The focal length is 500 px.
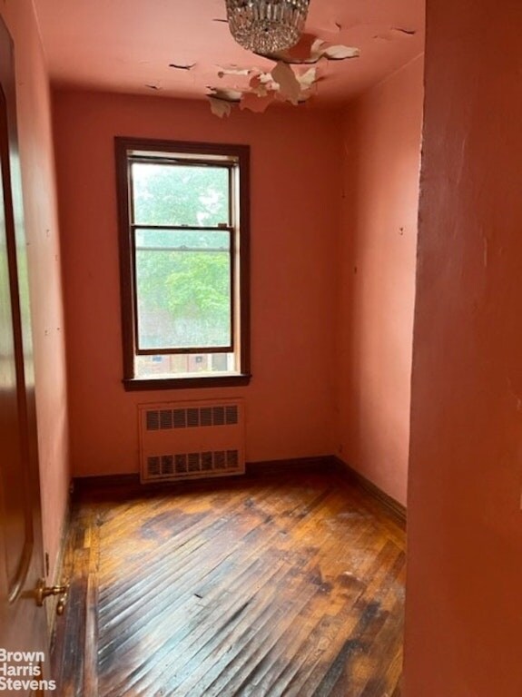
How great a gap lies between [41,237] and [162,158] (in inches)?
57.6

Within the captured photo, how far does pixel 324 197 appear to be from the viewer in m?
3.80

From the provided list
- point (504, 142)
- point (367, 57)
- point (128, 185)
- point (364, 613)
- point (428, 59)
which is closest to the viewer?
point (504, 142)

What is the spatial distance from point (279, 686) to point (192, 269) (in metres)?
2.66

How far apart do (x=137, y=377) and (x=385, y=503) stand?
6.32 feet

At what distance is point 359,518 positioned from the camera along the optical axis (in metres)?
3.15

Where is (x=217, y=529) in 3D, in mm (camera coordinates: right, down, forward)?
(-265, 1101, 3029)

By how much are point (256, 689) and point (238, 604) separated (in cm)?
51

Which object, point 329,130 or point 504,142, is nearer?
point 504,142

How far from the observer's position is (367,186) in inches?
135

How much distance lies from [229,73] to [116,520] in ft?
9.34

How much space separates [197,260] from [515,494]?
309 centimetres

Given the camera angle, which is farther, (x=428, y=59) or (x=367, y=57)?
(x=367, y=57)

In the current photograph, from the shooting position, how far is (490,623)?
96cm

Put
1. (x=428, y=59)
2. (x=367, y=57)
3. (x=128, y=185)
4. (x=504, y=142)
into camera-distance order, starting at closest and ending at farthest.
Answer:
(x=504, y=142) < (x=428, y=59) < (x=367, y=57) < (x=128, y=185)

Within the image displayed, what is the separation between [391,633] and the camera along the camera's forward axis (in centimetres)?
211

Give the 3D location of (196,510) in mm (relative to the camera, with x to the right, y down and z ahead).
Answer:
(-426, 1072, 3295)

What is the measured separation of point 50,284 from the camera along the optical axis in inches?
104

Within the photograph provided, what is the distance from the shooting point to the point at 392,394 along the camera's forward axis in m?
3.18

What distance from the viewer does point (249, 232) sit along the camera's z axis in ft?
12.0

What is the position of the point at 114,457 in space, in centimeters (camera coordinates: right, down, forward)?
(-107, 80, 363)

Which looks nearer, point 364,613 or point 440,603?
point 440,603

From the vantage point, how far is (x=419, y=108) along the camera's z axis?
9.17 feet
